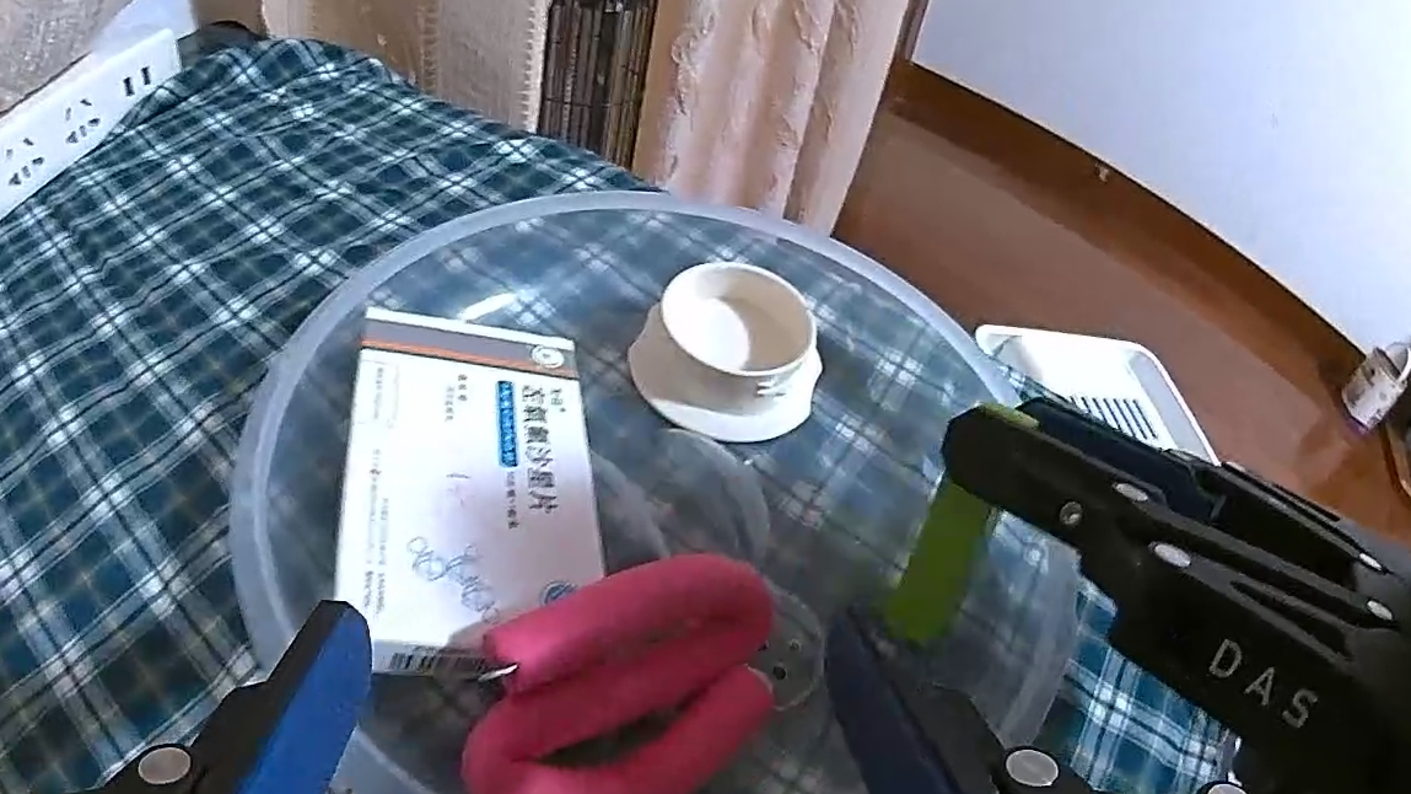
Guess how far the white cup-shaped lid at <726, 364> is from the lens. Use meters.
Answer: 0.238 meters.
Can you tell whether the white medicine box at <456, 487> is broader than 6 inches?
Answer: No.
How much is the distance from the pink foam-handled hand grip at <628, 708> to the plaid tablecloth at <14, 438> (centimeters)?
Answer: 22.0 centimeters.
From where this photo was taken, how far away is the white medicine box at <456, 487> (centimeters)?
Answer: 18.0 centimeters.
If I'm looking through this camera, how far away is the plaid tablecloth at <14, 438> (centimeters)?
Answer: 20.5 centimeters.
